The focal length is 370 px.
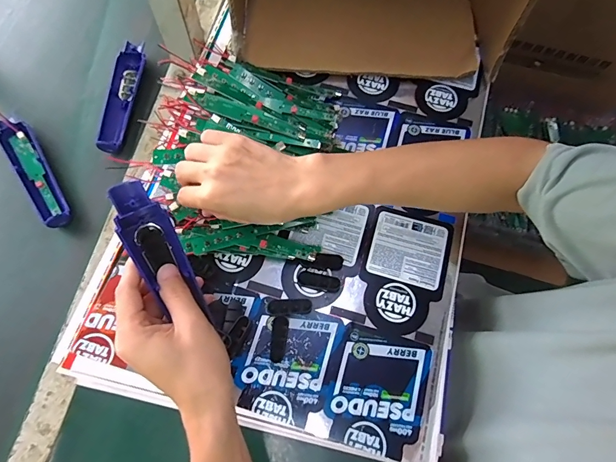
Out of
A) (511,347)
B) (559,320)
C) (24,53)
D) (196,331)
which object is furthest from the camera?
(24,53)

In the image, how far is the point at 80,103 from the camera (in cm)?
51.0

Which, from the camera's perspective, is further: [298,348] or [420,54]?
[420,54]

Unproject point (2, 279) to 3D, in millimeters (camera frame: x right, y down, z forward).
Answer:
(-352, 56, 429)

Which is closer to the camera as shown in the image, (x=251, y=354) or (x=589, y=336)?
(x=589, y=336)

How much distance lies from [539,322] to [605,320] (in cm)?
6.2

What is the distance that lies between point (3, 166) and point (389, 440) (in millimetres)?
538

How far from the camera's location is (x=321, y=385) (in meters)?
0.383

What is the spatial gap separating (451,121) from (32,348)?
1.921 feet

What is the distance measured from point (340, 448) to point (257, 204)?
0.830 ft

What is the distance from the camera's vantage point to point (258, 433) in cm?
37.3

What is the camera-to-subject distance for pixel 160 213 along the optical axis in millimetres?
299

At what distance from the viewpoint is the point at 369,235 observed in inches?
17.33

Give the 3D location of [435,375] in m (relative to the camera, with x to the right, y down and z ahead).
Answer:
(0.133, 0.150, 0.388)

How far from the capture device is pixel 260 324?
0.403 m

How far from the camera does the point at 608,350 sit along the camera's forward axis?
274 mm

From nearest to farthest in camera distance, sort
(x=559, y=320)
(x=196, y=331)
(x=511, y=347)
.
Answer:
(x=196, y=331) → (x=559, y=320) → (x=511, y=347)

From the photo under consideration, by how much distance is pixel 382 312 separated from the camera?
409 millimetres

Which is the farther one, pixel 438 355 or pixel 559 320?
pixel 438 355

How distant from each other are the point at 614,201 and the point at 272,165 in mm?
270

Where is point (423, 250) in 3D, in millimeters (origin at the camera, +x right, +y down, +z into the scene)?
(134, 23, 433)

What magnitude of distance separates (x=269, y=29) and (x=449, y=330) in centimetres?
52.0

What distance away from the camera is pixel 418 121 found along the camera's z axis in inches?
19.33
